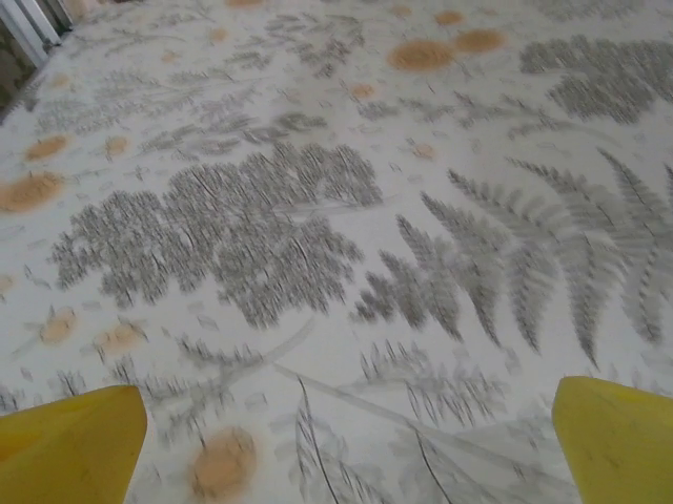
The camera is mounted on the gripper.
<question>Which is nearer in depth, the point at (303, 215) or the point at (331, 420)? Format: JSON</question>
<answer>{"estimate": "point at (331, 420)"}</answer>
<question>Give me the depth of the point at (455, 217). Measure in inches. Format: JSON</question>
<answer>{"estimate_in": 7.0}</answer>
<question>Give me the range from the camera to the point at (621, 205). Measure in inches. Format: JSON</question>
<answer>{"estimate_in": 6.8}</answer>
<question>Give me the range from the camera to the point at (0, 280). Measure in inches. Format: JSON</question>
<answer>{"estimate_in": 7.2}</answer>
<question>At what distance from the camera does the point at (576, 191) appear, in inches? Format: JSON</question>
<answer>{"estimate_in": 7.1}</answer>
<question>please estimate depth for the point at (272, 247)
Measure in inches. Format: JSON</question>
<answer>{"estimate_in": 7.0}</answer>
